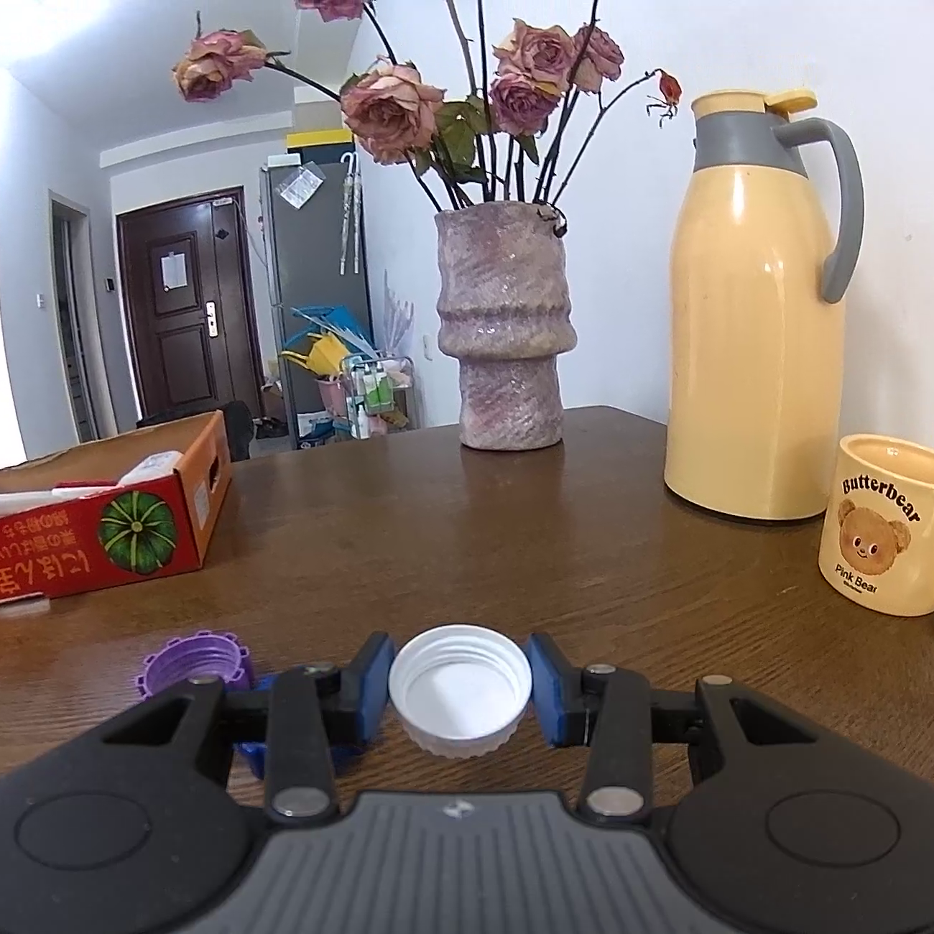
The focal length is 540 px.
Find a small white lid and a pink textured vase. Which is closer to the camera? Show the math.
Small white lid: pixel (473, 685), depth: about 12.3 cm
Pink textured vase: pixel (504, 299), depth: about 44.6 cm
Compare the depths: 12.3 < 44.6
Closer to the camera: small white lid
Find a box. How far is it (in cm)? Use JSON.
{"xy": [145, 530], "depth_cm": 30.7}
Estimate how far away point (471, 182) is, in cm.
41.1
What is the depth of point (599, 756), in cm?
6.7
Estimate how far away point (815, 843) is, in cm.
4.1
